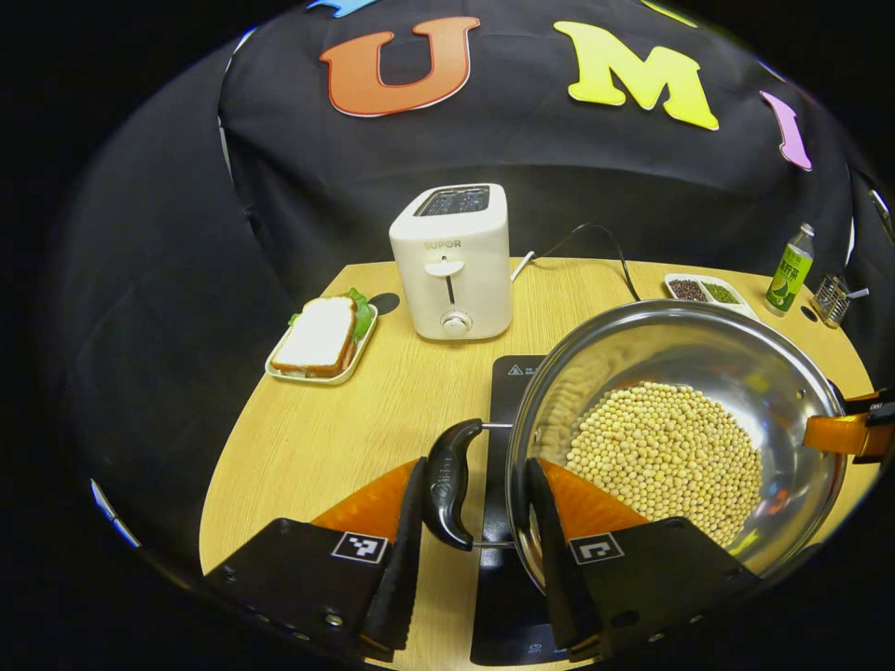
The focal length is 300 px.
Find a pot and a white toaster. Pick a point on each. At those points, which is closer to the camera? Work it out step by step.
Pot: at (654, 341), depth ≈ 19.7 cm
White toaster: at (447, 234), depth ≈ 25.3 cm
Compare the depths: 19.7 < 25.3
Closer: pot
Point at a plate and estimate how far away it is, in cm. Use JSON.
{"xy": [272, 371], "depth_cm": 30.8}
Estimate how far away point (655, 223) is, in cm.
48.7
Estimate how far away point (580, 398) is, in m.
0.193
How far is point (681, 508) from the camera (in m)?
0.136
